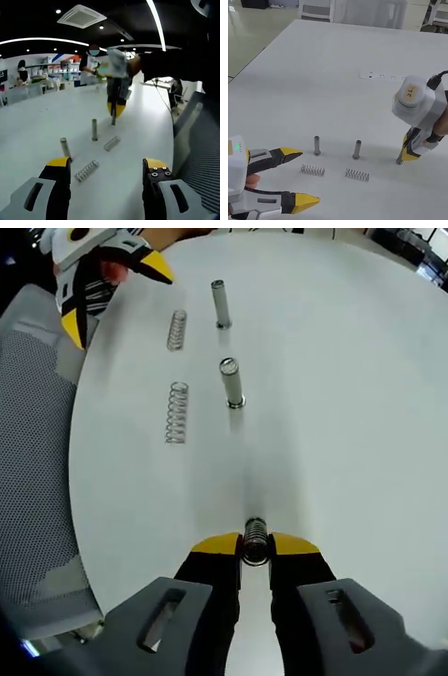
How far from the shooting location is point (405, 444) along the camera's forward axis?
133 millimetres

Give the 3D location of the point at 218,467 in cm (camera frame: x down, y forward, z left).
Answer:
(1.2, 15.4, 0.4)

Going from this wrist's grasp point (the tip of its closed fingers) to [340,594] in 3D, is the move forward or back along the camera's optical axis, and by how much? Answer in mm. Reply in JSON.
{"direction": "back", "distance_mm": 79}

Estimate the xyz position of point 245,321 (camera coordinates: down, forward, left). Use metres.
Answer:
(-0.137, 0.175, -0.019)

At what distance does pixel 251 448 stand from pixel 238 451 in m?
0.01

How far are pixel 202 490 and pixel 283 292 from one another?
0.25m

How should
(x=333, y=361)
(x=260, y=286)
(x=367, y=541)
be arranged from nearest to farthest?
(x=367, y=541) → (x=333, y=361) → (x=260, y=286)

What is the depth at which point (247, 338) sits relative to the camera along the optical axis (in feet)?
0.56

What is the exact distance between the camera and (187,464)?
0.517ft

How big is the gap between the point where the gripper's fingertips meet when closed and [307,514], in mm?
48

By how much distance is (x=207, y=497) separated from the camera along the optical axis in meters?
0.15

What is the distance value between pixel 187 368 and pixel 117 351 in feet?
0.36

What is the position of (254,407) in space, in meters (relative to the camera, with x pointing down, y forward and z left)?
(-0.036, 0.158, -0.024)

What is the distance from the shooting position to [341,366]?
15.4 cm

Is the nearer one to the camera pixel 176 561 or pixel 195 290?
pixel 176 561

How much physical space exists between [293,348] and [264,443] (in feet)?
0.32

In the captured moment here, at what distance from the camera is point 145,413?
0.17 m

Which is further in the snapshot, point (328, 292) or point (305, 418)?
point (328, 292)

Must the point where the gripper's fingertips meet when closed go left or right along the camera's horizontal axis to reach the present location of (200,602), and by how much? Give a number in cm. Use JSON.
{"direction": "left", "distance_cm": 2.9}

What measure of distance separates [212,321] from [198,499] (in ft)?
0.59

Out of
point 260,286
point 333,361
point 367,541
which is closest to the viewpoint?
point 367,541

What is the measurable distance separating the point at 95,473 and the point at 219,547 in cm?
15.3

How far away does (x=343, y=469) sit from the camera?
0.14 metres

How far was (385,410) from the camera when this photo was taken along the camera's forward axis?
14.2cm

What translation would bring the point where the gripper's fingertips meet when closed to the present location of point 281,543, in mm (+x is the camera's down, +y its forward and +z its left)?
(-13, -35, -9)

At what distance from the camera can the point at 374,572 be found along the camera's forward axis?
0.12 meters

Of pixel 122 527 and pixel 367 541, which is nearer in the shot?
pixel 367 541
